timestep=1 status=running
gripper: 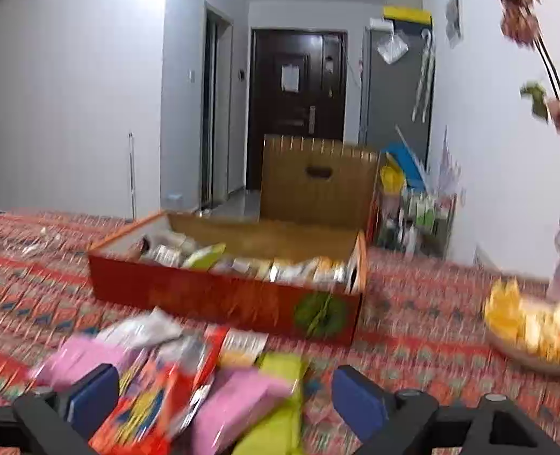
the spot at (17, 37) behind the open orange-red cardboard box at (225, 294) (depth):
238 cm.
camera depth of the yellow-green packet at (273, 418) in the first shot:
27 cm.
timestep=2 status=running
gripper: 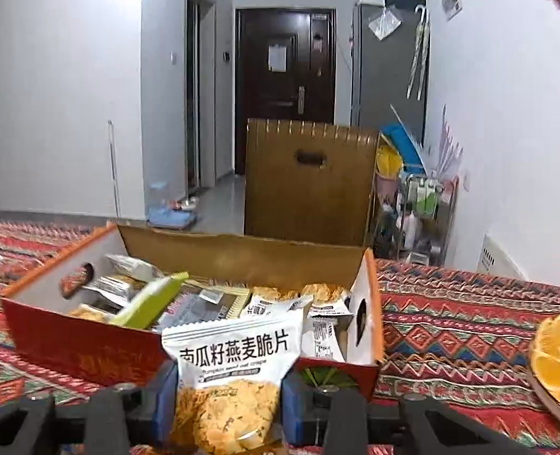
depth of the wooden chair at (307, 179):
116 cm.
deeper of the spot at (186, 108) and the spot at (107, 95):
The spot at (186, 108).
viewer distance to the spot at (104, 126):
266 cm.
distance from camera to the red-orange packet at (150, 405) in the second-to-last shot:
25 cm.
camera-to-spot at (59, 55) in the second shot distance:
253 cm.
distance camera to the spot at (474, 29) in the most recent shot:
151 cm.
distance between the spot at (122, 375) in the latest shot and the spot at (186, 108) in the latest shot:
343 cm.
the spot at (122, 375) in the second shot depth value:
28 cm.
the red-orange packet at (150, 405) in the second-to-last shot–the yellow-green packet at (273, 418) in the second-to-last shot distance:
9 cm.
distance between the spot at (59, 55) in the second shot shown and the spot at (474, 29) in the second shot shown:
276 cm.
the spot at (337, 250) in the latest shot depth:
46 cm.
